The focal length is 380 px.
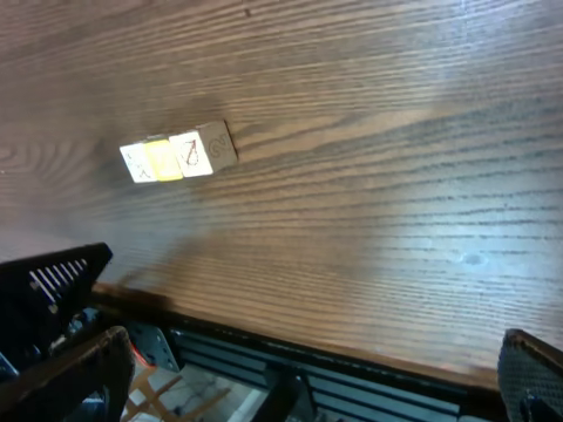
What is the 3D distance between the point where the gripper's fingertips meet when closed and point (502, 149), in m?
0.155

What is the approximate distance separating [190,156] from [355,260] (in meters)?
0.137

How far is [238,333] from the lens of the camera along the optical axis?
38.5 cm

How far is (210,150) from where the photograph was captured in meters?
0.264

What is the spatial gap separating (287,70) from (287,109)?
24mm

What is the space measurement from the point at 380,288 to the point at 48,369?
23.0 cm

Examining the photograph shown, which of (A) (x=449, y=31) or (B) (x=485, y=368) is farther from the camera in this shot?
(B) (x=485, y=368)

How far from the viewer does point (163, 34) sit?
273mm

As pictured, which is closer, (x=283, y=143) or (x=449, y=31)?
(x=449, y=31)

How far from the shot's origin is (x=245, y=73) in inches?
9.85

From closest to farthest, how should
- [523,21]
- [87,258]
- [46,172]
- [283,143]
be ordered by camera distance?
[523,21] → [283,143] → [87,258] → [46,172]

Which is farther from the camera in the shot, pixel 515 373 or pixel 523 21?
pixel 523 21

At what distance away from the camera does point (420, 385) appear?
27.6 cm

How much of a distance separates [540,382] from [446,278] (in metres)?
0.172

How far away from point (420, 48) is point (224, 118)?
0.144 m

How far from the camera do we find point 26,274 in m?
0.277

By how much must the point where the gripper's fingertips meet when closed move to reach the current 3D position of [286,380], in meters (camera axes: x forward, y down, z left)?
(0.251, 0.119, 0.002)

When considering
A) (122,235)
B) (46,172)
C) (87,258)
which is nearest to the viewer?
(87,258)

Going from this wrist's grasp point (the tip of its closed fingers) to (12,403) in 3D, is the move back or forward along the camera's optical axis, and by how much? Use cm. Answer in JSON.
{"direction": "back", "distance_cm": 3.2}

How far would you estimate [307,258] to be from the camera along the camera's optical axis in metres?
0.295

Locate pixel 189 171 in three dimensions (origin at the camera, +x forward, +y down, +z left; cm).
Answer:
(27.7, -2.8, 6.5)

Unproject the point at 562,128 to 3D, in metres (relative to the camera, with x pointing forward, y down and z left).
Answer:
(0.168, -0.039, -0.133)

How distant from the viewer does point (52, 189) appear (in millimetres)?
469

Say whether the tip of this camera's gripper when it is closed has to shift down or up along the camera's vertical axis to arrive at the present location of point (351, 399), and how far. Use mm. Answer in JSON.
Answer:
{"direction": "down", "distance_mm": 125}

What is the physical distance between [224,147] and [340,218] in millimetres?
96

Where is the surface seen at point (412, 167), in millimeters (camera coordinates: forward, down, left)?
(217, -26, -77)

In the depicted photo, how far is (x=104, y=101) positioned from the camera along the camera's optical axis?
0.342 m
